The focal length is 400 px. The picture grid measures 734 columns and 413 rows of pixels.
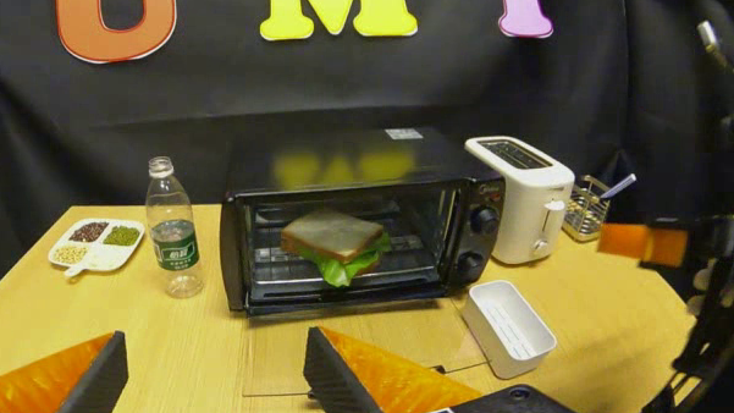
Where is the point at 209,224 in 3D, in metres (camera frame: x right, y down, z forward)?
(-0.269, 0.038, 0.632)

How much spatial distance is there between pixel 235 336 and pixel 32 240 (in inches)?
27.31

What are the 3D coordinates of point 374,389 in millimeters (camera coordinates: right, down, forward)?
(7, 63, 110)

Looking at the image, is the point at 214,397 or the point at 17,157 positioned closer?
the point at 214,397

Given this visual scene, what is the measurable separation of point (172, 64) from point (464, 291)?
68.8 cm

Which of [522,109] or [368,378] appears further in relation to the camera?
[522,109]

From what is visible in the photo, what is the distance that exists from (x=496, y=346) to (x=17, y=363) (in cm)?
55.4

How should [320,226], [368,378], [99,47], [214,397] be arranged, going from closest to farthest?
[368,378] → [214,397] → [320,226] → [99,47]

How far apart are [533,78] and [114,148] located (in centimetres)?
98.9

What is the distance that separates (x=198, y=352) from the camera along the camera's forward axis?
387 millimetres

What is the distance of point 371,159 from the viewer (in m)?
0.477

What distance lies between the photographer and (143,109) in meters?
0.659

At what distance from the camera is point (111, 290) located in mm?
445

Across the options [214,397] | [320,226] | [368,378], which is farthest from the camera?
[320,226]

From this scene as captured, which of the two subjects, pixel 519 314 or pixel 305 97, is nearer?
pixel 519 314

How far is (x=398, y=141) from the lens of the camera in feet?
1.807

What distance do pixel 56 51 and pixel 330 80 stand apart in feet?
1.906

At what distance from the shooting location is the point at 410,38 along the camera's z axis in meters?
0.758

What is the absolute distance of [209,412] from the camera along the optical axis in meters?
0.320

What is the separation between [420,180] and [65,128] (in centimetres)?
71.8

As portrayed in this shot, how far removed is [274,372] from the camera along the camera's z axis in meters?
0.383

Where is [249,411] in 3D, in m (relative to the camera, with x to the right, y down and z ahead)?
(-0.095, 0.237, 0.333)

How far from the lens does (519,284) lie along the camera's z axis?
540 mm
